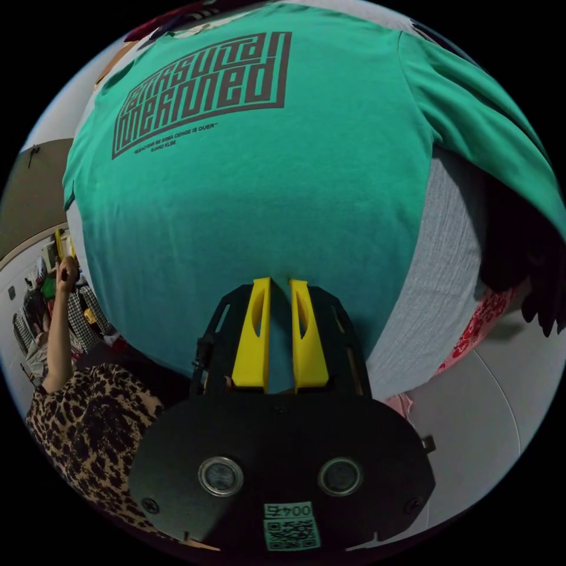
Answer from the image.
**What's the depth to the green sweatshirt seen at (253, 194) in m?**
0.147 meters

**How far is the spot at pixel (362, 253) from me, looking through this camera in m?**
0.160 meters

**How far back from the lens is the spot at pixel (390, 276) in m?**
0.167 meters

